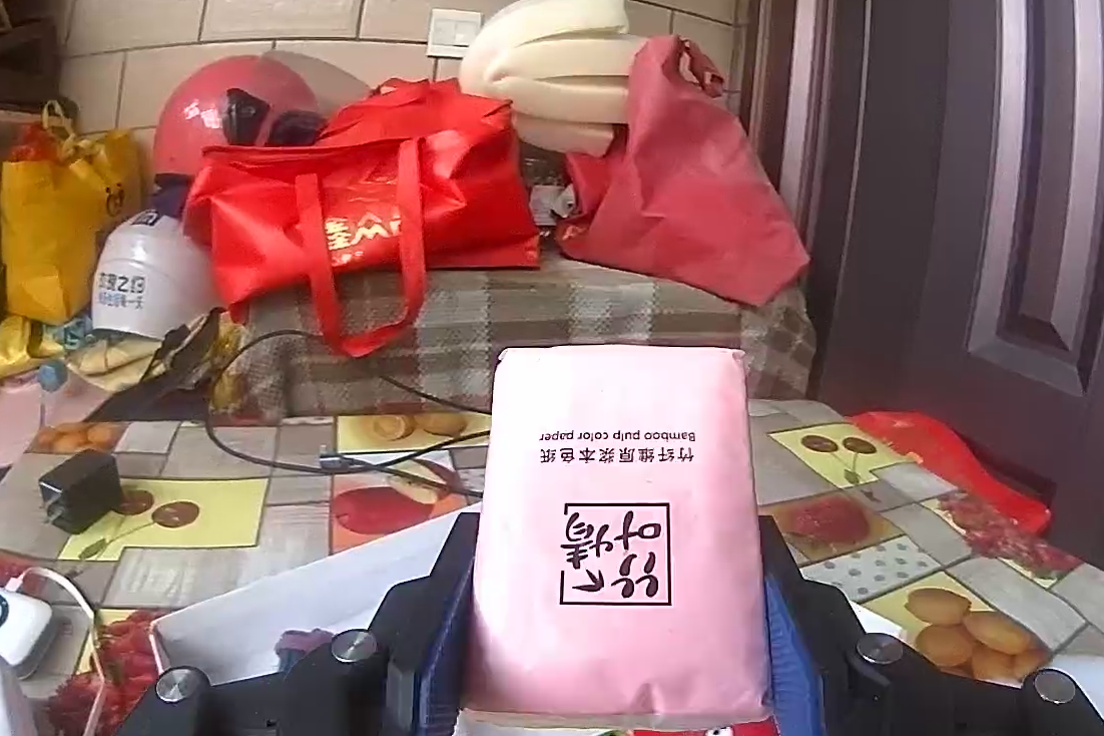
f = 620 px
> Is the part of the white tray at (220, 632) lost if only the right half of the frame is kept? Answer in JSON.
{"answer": "yes"}
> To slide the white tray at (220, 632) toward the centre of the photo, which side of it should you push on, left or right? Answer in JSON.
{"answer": "left"}
